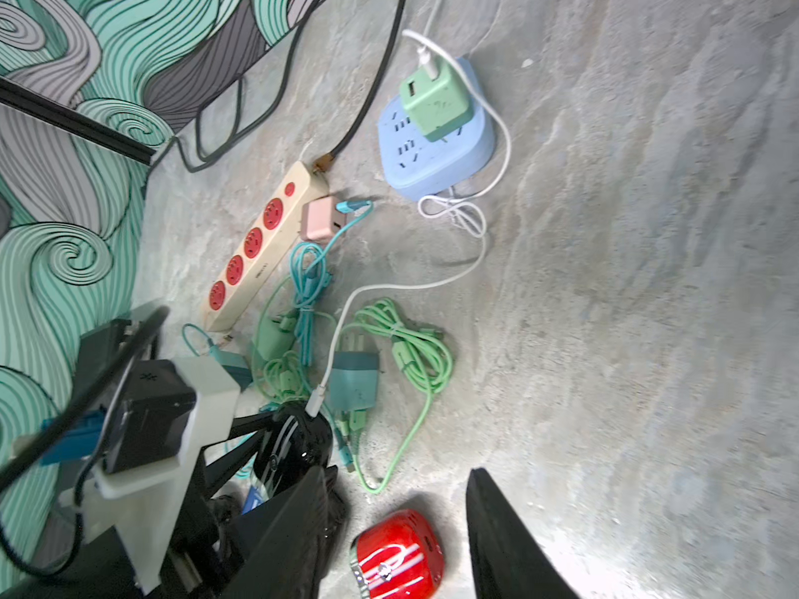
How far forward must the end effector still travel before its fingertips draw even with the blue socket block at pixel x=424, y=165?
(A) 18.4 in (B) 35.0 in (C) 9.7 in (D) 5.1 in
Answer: (C) 9.7 in
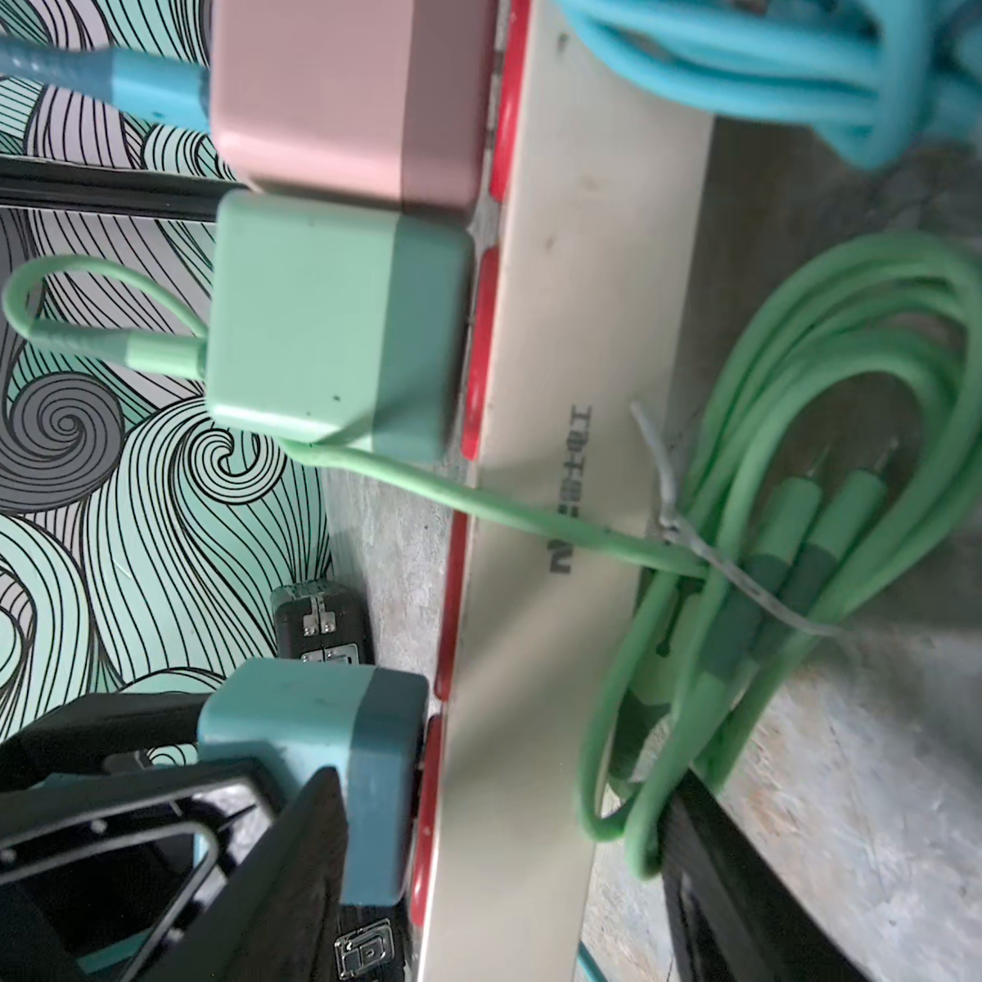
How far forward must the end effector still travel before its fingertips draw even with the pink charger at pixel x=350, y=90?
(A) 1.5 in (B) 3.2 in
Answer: (A) 1.5 in
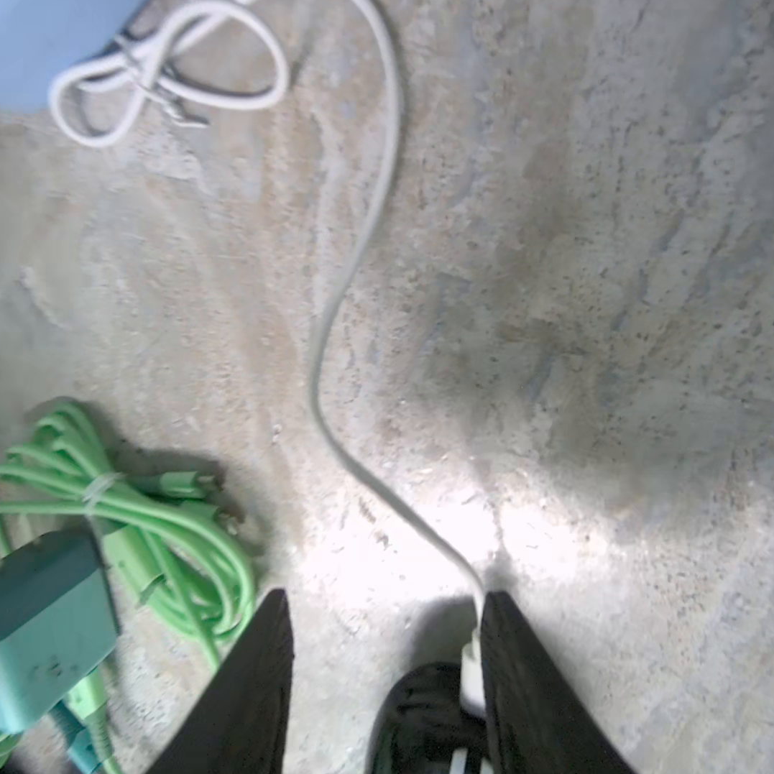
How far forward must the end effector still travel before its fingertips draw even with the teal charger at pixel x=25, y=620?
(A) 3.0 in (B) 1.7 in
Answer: (B) 1.7 in
